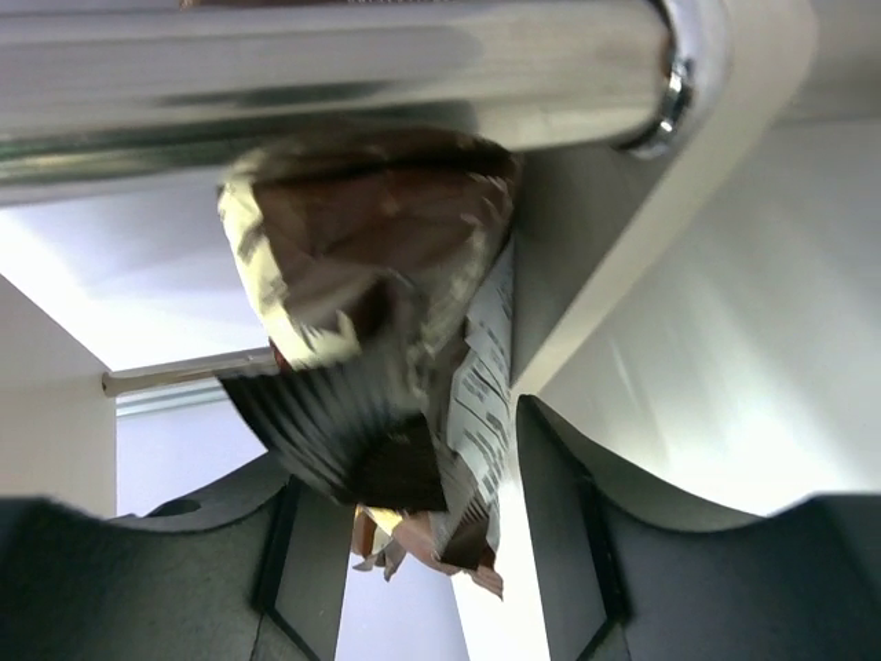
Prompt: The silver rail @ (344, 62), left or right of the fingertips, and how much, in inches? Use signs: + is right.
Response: -0.5

